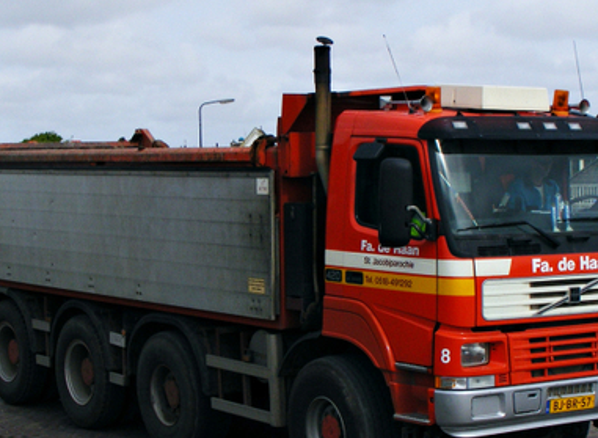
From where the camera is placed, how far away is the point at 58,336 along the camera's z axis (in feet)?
39.3

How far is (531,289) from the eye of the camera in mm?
7669

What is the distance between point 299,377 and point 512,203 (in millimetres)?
2177

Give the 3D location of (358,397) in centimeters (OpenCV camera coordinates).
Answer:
(43, 130, 804)

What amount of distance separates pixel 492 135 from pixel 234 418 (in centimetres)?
409

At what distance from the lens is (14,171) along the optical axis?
12400 mm

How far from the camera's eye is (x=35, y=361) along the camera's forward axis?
40.9 feet

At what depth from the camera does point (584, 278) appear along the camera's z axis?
791cm

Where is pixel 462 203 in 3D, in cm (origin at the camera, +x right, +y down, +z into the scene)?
(114, -11, 771)

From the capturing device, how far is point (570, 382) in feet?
25.8

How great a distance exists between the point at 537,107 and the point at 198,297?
3344 millimetres

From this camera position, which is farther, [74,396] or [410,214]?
[74,396]

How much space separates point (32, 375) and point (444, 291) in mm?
6486

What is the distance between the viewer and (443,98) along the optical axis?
27.2ft

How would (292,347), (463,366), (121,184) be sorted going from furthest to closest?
(121,184), (292,347), (463,366)

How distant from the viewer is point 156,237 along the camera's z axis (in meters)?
10.2

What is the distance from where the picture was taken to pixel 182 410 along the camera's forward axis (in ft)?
32.8

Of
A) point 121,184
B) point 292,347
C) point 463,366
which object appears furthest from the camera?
point 121,184

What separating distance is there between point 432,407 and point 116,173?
4.50 meters

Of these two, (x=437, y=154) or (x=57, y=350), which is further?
(x=57, y=350)

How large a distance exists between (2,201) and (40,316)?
1.38 m

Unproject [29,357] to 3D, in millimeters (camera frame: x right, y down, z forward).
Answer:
(-3030, 1552, 12508)
